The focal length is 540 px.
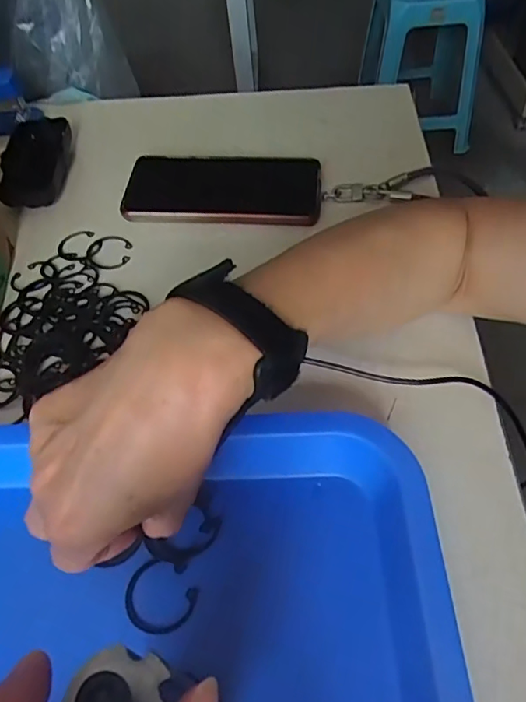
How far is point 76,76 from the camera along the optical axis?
562 mm

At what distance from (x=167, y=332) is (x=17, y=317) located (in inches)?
8.87

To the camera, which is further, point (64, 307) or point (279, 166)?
point (279, 166)

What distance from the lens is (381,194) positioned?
450 millimetres

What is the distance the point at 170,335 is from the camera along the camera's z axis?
22.0cm

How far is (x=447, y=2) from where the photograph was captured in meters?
1.397

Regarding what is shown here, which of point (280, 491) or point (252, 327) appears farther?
point (280, 491)

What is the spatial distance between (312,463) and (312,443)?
0.048ft

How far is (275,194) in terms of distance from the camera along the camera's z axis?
46.0cm

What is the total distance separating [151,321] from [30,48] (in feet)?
1.502

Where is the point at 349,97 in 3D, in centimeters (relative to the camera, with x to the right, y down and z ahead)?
(8.5, -24.9, 53.6)

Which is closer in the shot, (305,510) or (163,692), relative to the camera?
(163,692)

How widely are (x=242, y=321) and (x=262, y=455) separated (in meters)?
0.107

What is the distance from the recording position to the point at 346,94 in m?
0.540

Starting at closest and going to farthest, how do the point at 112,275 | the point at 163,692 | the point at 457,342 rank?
the point at 163,692 → the point at 457,342 → the point at 112,275

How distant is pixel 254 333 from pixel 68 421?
0.086 meters

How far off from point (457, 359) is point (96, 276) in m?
0.270

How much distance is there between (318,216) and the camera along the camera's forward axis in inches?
17.42

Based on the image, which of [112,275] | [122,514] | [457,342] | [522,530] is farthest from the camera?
[112,275]

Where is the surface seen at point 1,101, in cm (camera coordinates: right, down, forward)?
(-25.1, -24.0, 52.4)

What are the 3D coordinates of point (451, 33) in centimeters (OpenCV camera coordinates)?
(49.2, -82.8, 142.2)

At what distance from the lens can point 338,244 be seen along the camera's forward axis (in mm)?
281

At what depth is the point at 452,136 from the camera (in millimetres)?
1687
